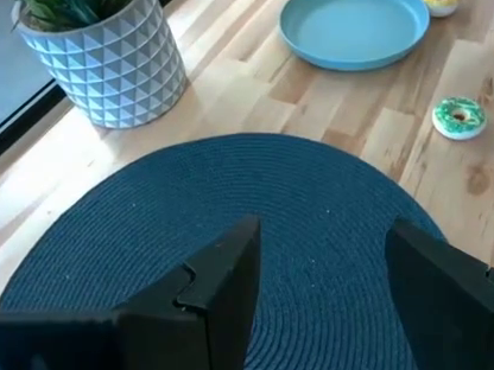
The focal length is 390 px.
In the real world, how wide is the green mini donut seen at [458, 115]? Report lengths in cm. 5.0
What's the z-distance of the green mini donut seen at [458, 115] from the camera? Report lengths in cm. 38.6
